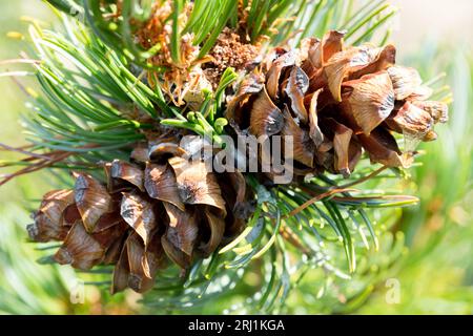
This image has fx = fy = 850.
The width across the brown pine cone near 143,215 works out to 4 centimetres.
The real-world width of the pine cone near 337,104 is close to 4 centimetres.
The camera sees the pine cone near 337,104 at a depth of 26 centimetres.
